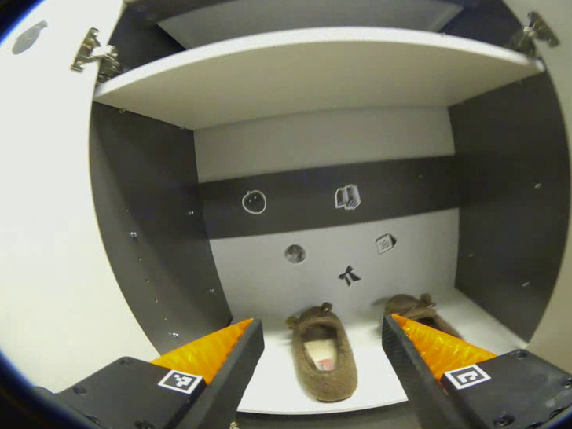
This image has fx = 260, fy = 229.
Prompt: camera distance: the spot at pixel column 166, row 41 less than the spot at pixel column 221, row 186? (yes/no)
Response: yes

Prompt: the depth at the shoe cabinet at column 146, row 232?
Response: 27.7cm

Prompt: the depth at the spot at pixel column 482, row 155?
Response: 30.9cm

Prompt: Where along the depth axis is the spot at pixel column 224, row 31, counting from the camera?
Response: 31.3cm

